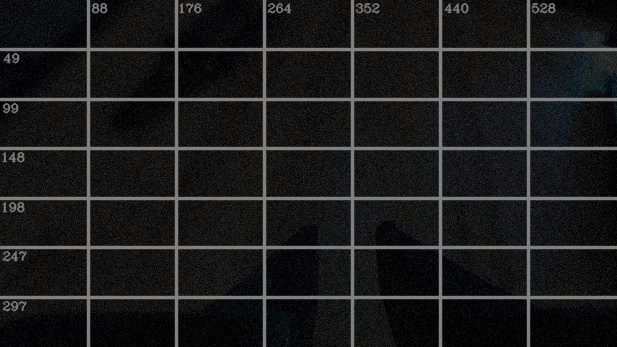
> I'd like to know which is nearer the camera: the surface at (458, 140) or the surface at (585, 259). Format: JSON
{"result": "surface at (585, 259)"}
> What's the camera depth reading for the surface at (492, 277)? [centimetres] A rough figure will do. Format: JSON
{"result_cm": 17}
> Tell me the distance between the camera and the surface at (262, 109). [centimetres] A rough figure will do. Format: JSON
{"result_cm": 22}
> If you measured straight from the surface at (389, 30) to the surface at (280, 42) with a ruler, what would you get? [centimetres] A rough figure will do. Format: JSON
{"result_cm": 10}
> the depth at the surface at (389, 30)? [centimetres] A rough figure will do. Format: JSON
{"result_cm": 30}
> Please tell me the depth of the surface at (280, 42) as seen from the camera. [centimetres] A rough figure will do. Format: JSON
{"result_cm": 27}
